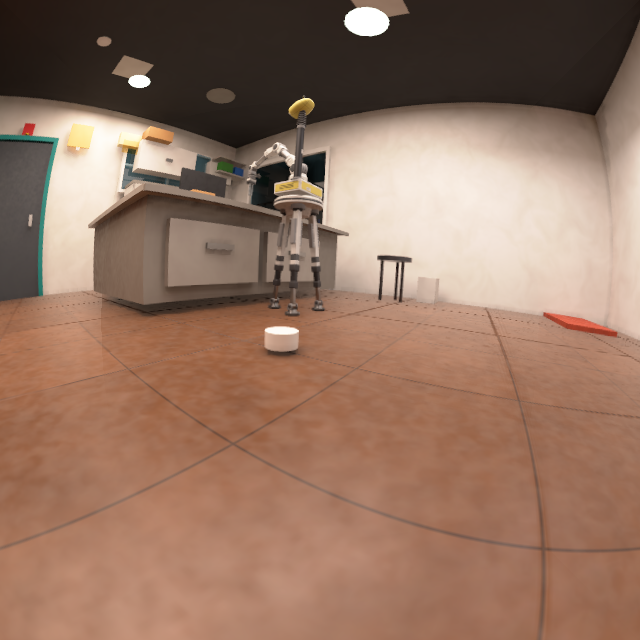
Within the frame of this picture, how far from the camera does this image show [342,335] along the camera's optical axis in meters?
1.288

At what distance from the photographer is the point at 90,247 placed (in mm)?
3063

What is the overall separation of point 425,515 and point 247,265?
6.620 feet

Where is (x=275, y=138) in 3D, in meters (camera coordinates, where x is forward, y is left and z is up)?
(4.483, 0.848, 3.459)

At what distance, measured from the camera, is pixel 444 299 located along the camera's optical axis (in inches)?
133.99

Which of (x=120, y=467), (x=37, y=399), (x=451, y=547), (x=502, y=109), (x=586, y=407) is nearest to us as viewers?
(x=451, y=547)

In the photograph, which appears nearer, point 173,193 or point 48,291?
point 173,193

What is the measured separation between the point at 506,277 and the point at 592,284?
49.43 inches

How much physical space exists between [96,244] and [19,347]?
1.871 metres

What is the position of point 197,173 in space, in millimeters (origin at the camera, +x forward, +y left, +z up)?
(2698, 1417, 1695)

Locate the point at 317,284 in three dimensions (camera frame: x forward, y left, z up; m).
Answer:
(1.966, 0.018, 0.252)

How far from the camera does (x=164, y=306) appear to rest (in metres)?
1.901

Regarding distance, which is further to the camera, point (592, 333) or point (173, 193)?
point (592, 333)

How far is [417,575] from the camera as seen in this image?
0.193 m

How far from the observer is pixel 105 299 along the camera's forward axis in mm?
2198

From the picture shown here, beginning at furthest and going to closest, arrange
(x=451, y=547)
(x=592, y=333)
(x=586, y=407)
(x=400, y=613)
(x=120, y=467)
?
(x=592, y=333), (x=586, y=407), (x=120, y=467), (x=451, y=547), (x=400, y=613)

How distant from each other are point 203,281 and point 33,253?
3.132 m

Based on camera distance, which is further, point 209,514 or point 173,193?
point 173,193

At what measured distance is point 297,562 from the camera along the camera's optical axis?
0.217 m

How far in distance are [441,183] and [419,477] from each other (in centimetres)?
379.2

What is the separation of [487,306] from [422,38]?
10.807 feet

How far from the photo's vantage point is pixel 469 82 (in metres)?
2.245

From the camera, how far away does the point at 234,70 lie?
242.8cm
